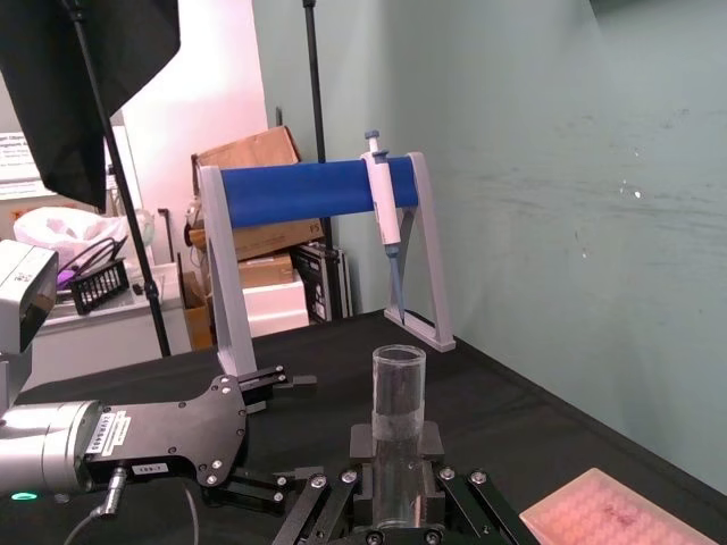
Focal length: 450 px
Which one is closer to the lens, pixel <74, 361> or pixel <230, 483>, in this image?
pixel <230, 483>

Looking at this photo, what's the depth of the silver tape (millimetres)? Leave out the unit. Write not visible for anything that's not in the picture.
not visible

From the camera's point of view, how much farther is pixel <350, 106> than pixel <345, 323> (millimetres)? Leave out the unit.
744

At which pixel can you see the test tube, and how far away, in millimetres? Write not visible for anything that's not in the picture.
<398, 421>, 155 millimeters

